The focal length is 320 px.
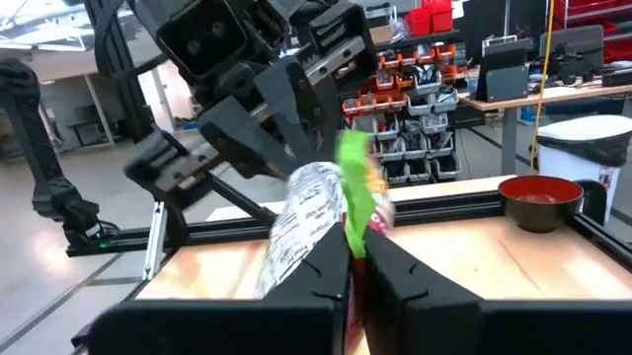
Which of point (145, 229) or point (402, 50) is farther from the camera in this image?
point (402, 50)

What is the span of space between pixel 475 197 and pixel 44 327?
239.7 cm

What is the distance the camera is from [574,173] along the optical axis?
1.761m

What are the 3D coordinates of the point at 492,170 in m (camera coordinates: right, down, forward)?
(1.491, -0.076, 2.710)

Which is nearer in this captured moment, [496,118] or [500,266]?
[500,266]

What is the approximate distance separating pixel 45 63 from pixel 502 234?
6.520 metres

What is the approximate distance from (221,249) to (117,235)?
0.975 feet

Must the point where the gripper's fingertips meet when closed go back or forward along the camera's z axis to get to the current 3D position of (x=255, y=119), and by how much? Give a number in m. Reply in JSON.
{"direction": "forward", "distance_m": 0.082}

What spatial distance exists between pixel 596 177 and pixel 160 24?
2255 mm

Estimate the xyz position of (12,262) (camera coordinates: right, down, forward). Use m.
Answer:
(-2.638, 0.726, 2.738)

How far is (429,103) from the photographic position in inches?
80.43

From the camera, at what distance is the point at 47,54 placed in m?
4.851

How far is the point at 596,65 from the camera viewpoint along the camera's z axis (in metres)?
2.556

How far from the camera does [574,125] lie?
1.794 metres

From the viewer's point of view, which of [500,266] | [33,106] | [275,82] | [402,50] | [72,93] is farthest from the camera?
[72,93]

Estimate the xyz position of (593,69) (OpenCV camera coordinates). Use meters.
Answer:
(1.878, -0.745, 2.148)

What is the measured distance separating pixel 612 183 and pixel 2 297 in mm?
4004

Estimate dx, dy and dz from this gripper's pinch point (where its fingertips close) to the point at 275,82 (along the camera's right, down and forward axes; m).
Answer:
(-0.036, -0.076, 0.080)

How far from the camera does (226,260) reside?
0.599 metres

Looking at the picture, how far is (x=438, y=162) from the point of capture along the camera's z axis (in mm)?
2207

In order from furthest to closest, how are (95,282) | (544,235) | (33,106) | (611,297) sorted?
(95,282) > (33,106) > (544,235) > (611,297)

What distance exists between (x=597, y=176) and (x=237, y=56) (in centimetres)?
220.3

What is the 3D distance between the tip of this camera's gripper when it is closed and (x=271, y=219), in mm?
549

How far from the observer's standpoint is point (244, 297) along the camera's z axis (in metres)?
0.491

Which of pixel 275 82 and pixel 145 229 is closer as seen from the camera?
pixel 275 82

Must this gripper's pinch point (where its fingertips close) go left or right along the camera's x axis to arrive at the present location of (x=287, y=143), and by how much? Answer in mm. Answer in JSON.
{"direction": "left", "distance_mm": 27}

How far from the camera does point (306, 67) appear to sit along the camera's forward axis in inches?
8.35
